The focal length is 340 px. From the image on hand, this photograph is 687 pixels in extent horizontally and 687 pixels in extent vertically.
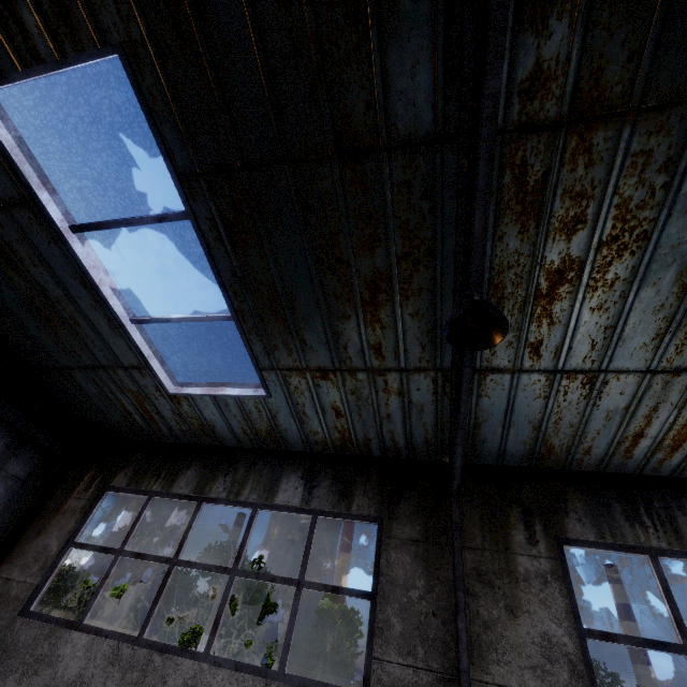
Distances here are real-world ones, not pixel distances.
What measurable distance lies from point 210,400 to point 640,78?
6485mm

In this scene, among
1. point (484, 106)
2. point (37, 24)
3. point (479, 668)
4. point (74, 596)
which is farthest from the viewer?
point (74, 596)

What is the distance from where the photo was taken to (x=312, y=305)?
14.3 feet

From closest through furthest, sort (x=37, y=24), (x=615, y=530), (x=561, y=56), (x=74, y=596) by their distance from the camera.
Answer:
(x=561, y=56) → (x=37, y=24) → (x=615, y=530) → (x=74, y=596)

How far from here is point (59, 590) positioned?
2625cm

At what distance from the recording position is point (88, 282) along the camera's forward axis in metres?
4.86

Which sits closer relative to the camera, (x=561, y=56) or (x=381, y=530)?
(x=561, y=56)

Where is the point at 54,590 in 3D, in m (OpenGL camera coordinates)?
(-21.19, -18.12, -25.16)

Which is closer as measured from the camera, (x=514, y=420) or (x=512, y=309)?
(x=512, y=309)

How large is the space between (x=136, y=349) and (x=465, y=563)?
19.4ft

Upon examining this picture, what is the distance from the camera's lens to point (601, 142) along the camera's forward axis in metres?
2.80

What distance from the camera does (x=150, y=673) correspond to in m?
4.57

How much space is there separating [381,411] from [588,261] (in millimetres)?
3305

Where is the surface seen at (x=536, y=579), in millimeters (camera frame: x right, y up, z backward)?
(2542, -3108, -4531)

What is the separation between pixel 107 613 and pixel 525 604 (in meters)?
32.0

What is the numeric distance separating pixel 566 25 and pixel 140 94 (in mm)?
3551

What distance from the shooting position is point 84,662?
4.80 metres

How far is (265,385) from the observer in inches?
216

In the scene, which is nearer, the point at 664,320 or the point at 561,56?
the point at 561,56

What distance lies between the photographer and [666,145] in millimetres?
2740

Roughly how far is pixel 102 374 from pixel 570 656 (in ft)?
26.0

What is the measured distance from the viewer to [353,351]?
4.73 metres

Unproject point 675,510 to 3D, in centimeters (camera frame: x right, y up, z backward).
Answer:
(463, -233, -479)
